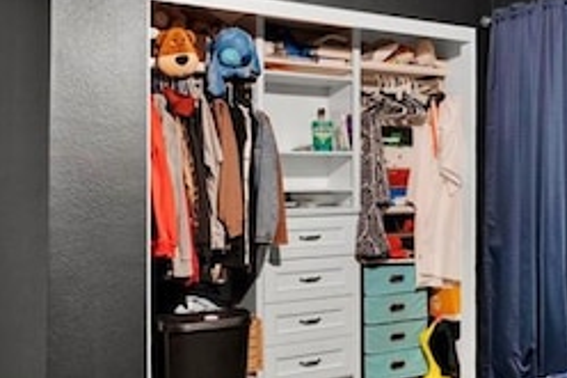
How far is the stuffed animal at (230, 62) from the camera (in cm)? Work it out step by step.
Opposite edges: (225, 27), (225, 96)
Actual span ≈ 32.8 cm
Span in the image = 96 - 27 = 69 px
Focal length ≈ 700 px
Depth = focal length · actual span / span in the image = 700 · 32.8 / 69 = 332.8 cm
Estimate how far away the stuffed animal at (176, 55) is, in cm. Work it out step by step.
Opposite edges: (179, 25), (179, 79)
Actual span ≈ 24.1 cm
Span in the image = 79 - 25 = 54 px
Depth = focal length · actual span / span in the image = 700 · 24.1 / 54 = 312.4 cm
